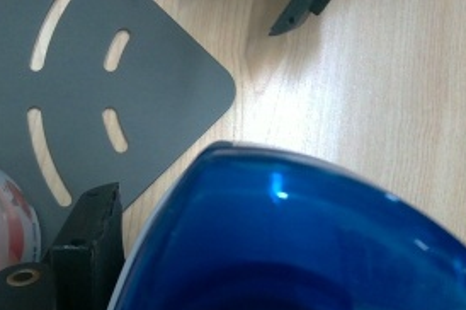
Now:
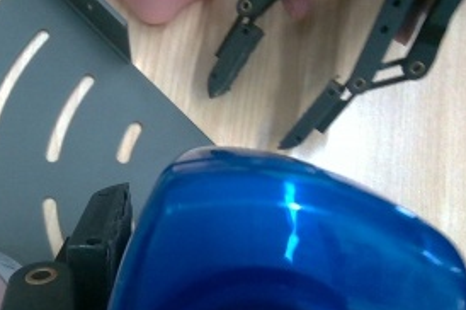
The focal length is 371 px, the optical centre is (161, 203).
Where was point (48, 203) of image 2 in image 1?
[33, 113]
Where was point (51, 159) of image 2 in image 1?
[36, 68]
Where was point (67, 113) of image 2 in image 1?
[51, 20]
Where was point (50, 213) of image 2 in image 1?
[35, 123]
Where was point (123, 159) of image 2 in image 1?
[110, 67]
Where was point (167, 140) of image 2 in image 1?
[155, 47]
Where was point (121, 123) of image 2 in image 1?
[108, 30]
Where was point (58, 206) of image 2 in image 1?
[43, 117]
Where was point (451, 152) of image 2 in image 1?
[455, 56]
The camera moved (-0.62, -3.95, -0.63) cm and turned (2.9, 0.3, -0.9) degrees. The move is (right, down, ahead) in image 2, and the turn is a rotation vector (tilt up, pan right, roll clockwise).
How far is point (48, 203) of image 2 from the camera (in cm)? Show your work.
Same point in image 1: (33, 113)
Lens distortion: small
Without the rotation = (33, 113) rotated by (-2.9, -0.3, 0.9) degrees = (34, 131)
Disparity in y = 131 - 203 = -72 px
Pixels from centre = 131 - 203 = -72 px
Depth = (focal length × move down - pixels from centre × move ahead) / disparity = (371 × (-3.95) - (-72) × (-0.63)) / (-72) = (-1465.45 - 45.36) / (-72) = -1510.81 / (-72) = 21.0 cm
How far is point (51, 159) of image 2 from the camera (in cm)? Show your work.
Same point in image 1: (36, 68)
Lens distortion: small
Without the rotation = (36, 68) rotated by (-2.9, -0.3, 0.9) degrees = (38, 87)
Disparity in y = 87 - 159 = -72 px
Pixels from centre = 87 - 203 = -116 px
Depth = (focal length × move down - pixels from centre × move ahead) / disparity = (371 × (-3.95) - (-116) × (-0.63)) / (-72) = (-1465.45 - 73.08) / (-72) = -1538.53 / (-72) = 21.4 cm
